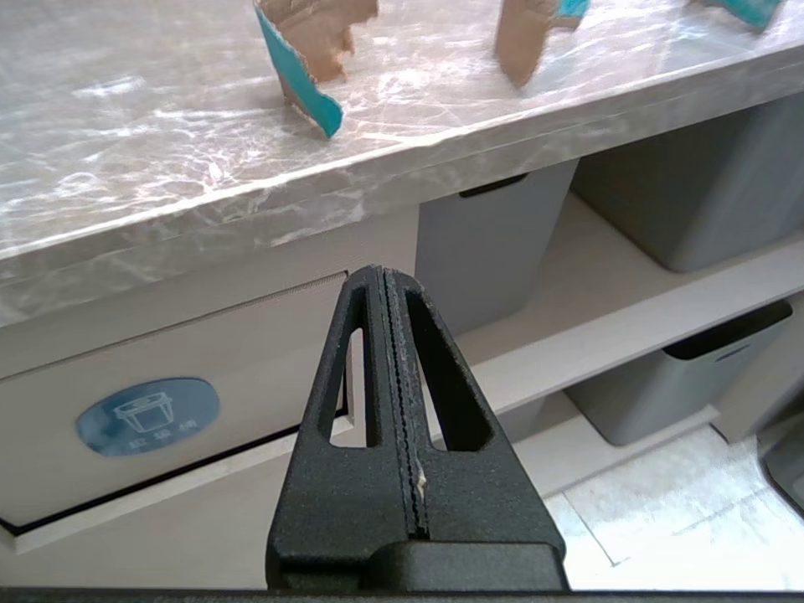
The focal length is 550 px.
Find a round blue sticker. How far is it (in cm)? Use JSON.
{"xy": [161, 411], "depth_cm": 41.8}
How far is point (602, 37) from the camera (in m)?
0.348
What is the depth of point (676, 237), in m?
0.738
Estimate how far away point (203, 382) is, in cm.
41.1
